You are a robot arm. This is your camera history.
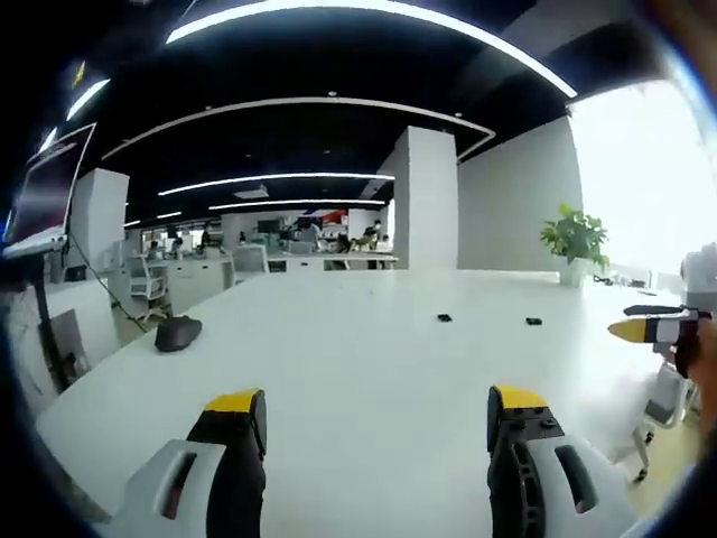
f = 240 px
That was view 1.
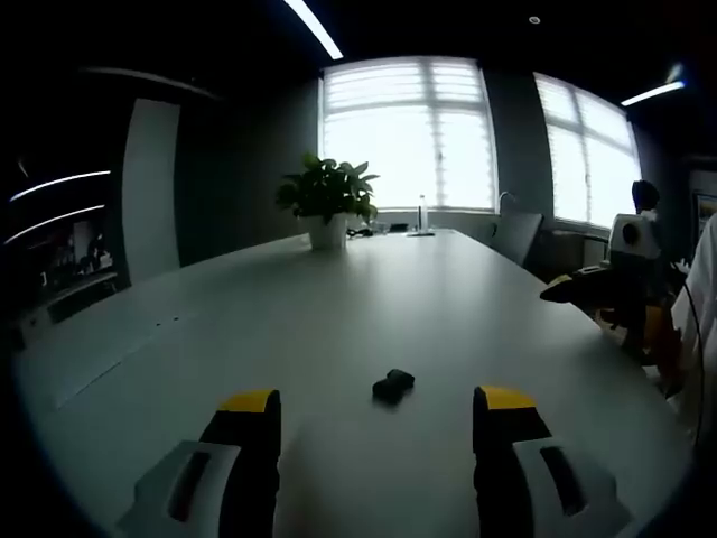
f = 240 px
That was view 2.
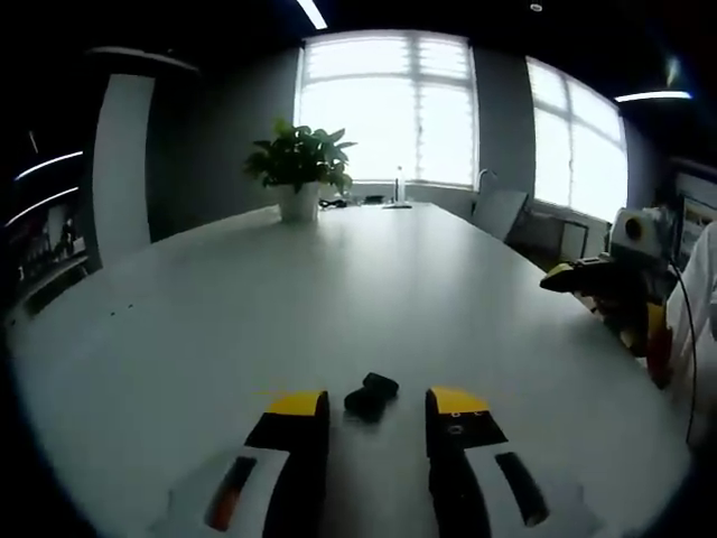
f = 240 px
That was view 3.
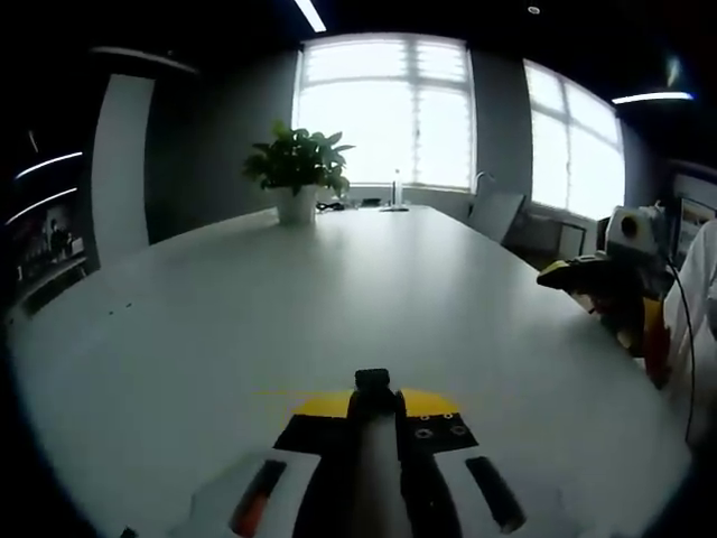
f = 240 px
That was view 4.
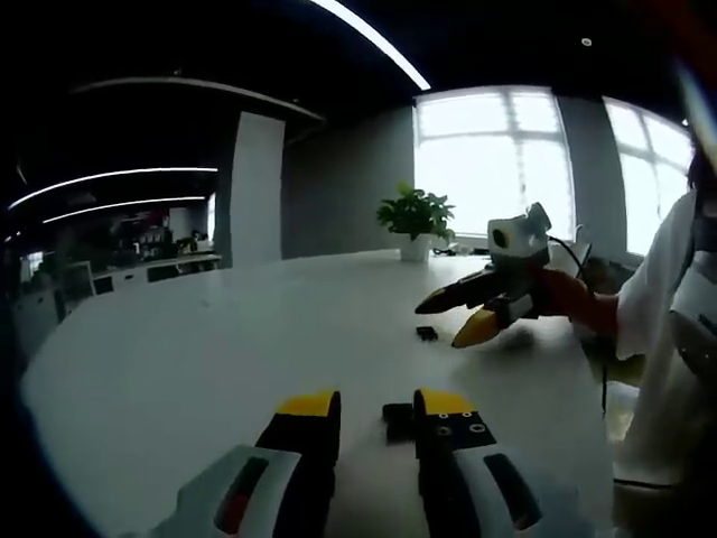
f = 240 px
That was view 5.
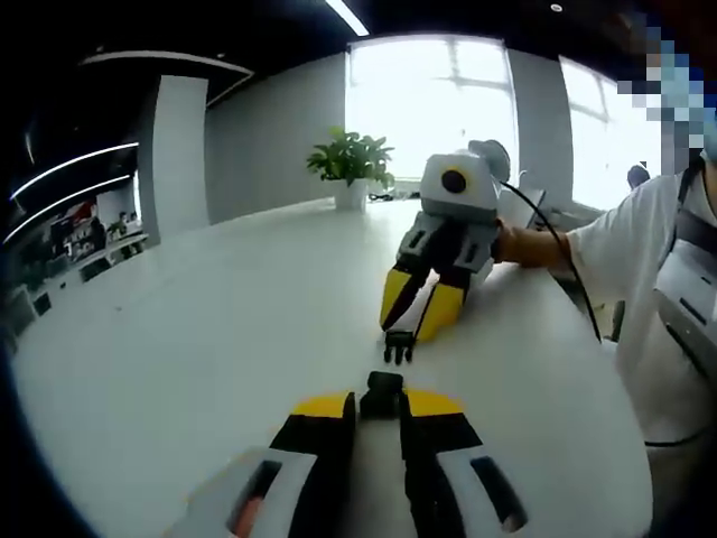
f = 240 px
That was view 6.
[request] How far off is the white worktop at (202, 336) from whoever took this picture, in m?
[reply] 0.17 m
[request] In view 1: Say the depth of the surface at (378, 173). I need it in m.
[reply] 4.72 m
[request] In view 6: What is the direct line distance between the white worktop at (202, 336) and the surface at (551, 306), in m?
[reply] 0.34 m
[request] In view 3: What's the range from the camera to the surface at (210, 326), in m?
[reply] 0.18 m
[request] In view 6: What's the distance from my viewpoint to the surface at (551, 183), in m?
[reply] 1.65 m
